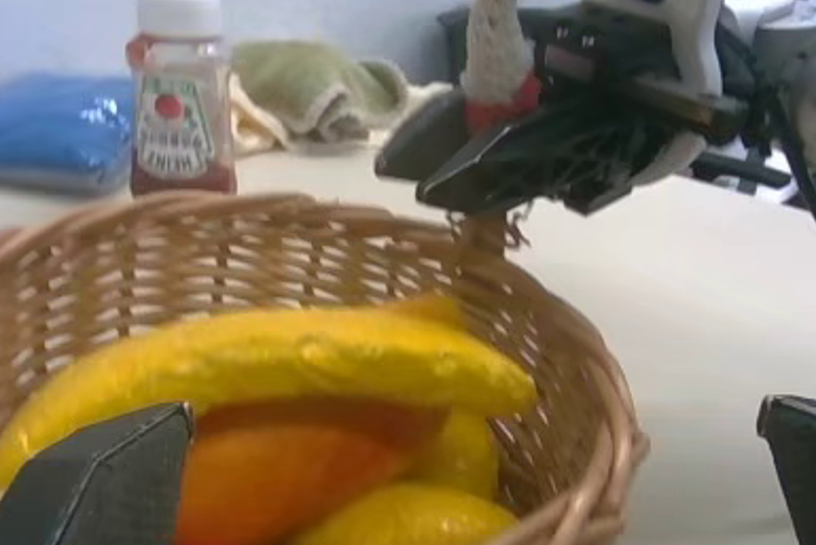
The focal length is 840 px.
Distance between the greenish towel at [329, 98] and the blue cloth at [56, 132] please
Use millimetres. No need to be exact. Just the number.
243
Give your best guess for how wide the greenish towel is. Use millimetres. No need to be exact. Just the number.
147
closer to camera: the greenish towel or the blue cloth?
blue cloth
